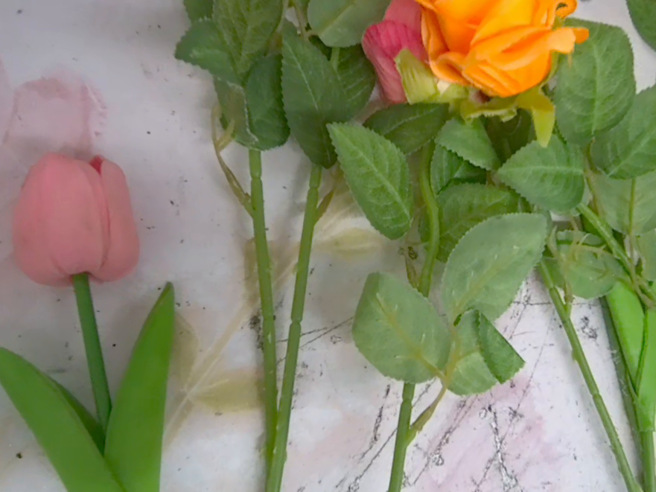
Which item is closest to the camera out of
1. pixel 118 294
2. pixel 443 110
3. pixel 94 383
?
pixel 94 383

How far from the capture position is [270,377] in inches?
8.24

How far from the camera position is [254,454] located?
20.5 cm

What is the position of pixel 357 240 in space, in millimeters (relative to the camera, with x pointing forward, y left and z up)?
(239, -16, 2)

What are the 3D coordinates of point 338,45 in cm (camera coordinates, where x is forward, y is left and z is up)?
(24.4, -0.7, 8.8)

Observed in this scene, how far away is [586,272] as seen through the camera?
0.25m

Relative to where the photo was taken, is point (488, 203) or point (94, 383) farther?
point (488, 203)

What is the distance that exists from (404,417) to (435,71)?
0.13 metres

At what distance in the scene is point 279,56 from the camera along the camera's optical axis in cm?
23.0

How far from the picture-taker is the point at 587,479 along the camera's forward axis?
233 millimetres

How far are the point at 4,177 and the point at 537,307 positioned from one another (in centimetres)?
24.0

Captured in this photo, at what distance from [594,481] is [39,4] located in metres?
0.32

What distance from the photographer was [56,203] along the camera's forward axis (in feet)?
0.59

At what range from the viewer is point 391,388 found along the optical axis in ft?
0.74

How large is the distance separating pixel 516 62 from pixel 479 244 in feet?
0.23

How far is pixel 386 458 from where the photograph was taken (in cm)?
21.6

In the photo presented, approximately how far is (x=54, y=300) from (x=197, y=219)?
0.190 ft

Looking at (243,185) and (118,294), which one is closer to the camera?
(118,294)

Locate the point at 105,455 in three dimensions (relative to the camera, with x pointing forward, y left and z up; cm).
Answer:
(17.8, 7.2, -6.6)

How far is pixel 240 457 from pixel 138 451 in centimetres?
4.0

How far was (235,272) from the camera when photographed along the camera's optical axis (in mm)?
222

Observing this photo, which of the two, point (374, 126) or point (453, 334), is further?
point (374, 126)

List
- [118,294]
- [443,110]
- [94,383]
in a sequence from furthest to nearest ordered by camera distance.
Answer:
1. [443,110]
2. [118,294]
3. [94,383]
